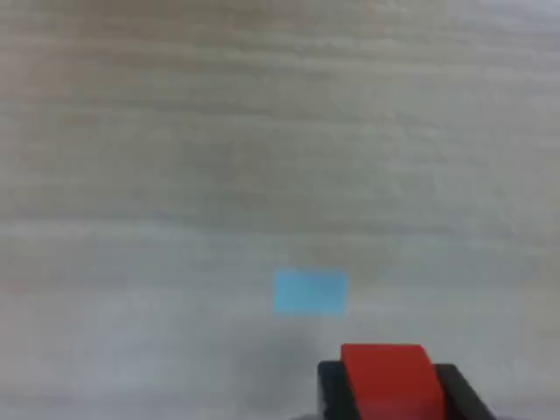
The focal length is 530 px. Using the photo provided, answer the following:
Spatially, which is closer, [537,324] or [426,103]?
[426,103]

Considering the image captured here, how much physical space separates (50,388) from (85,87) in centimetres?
11.8

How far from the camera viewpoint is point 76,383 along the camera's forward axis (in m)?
0.208

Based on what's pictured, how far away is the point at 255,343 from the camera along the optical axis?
0.206 metres

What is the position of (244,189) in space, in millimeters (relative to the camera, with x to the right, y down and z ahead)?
(-12, -8, 181)

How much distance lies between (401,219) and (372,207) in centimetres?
1.1

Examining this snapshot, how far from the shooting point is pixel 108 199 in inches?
7.08

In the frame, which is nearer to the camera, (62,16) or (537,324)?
(62,16)

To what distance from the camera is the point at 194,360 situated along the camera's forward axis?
20.7cm

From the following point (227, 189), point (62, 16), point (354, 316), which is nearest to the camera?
point (62, 16)

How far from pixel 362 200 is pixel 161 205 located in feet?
0.226

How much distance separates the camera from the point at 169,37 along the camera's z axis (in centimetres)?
16.0

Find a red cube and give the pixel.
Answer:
(390, 379)

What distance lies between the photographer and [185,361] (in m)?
0.207

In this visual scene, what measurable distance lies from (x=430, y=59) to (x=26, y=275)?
154mm

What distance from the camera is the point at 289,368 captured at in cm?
21.1

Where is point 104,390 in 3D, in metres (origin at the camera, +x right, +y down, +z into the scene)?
(-0.068, 0.070, 0.210)

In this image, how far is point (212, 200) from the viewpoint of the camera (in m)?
0.182
